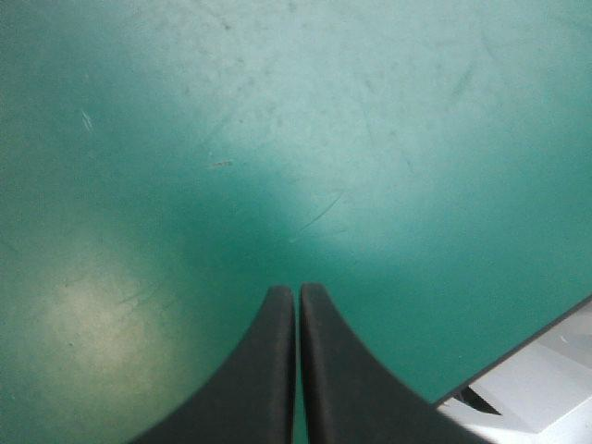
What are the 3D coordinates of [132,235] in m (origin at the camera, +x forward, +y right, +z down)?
(0.173, -0.060, 0.014)

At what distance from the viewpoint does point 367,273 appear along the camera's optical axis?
0.594 feet

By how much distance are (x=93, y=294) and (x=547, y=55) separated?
0.198m

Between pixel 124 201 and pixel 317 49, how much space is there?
0.093 m

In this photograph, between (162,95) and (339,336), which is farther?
(162,95)

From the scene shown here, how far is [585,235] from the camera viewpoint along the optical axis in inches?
7.34

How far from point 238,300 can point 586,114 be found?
15.7cm

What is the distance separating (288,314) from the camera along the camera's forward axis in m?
0.099

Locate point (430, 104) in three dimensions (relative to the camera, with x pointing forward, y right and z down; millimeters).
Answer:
(179, 54, -37)

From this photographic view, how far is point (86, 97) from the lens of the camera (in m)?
0.170

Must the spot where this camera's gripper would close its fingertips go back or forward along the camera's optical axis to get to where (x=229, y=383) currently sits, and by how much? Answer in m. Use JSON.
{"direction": "back", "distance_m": 0.046}

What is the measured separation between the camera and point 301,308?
4.05 inches

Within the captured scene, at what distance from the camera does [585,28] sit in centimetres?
18.2

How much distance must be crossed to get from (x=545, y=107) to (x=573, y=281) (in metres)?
0.071

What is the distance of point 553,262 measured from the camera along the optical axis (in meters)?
0.186

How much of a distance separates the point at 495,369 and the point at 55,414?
0.173m

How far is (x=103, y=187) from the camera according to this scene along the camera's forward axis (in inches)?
6.76

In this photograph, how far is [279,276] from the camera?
17.8cm

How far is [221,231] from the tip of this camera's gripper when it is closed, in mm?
66

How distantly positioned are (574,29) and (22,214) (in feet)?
0.732

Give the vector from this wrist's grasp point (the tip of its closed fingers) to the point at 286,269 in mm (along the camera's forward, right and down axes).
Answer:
(58, -4, -4)

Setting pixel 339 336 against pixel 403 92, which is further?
pixel 403 92

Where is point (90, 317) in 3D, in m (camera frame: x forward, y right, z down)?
(0.174, -0.076, 0.045)

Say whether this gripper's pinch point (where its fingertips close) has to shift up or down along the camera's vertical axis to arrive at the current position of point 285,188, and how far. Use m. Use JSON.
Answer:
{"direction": "up", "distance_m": 0.036}
